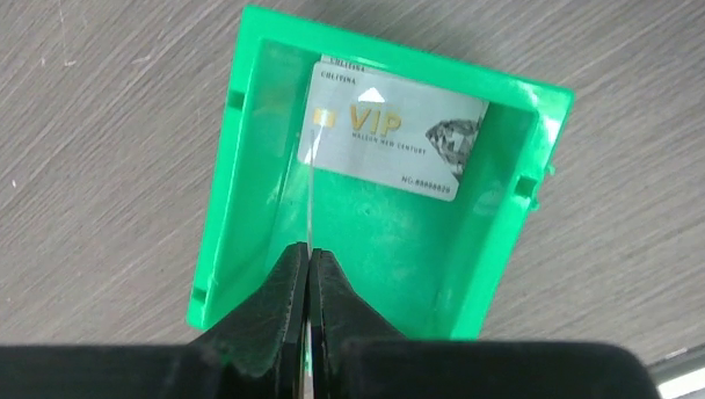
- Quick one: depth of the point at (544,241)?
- The point at (544,241) appears at a camera distance of 26.5cm.
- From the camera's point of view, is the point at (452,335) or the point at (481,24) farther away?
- Of the two, the point at (481,24) and the point at (452,335), the farther is the point at (481,24).
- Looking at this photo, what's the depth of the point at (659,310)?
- Measured from the camera, the point at (659,310) is 26.5cm away.
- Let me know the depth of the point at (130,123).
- The depth of the point at (130,123) is 28.8cm.
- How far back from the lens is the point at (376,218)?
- The point at (376,218) appears at a camera distance of 27.6cm.
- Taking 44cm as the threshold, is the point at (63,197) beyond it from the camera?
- no
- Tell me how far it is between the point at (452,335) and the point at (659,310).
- The vector from the point at (452,335) to the point at (659,310) has a length of 13.2cm.
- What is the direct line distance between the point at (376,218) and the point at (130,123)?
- The straight-line distance between the point at (376,218) and the point at (130,123) is 15.5cm.
